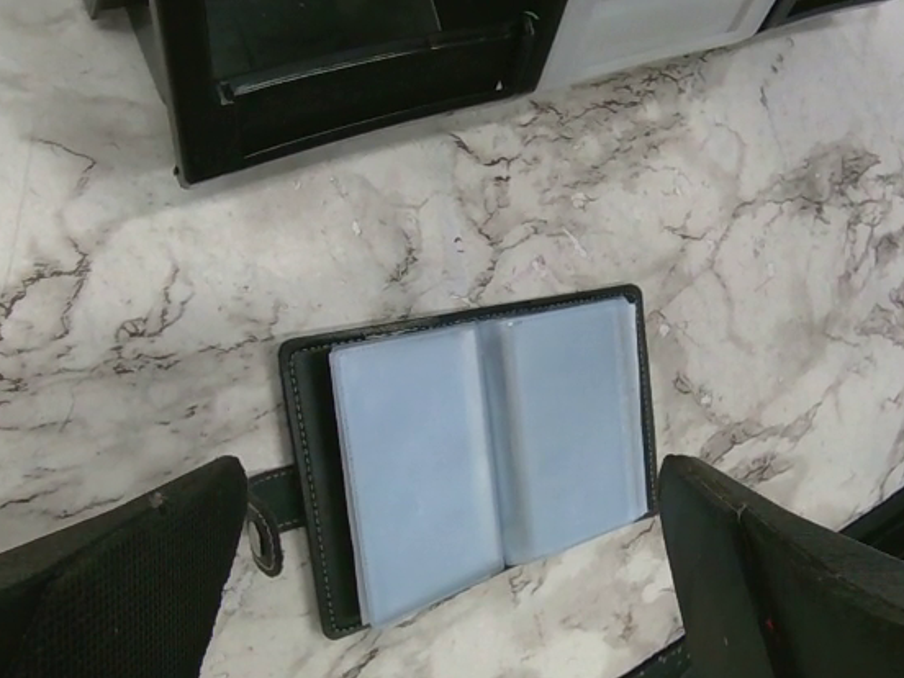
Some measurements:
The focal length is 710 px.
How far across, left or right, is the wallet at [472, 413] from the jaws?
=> Right: 0.1 in.
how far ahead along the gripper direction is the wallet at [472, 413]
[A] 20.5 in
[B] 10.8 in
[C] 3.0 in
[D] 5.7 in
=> [C] 3.0 in
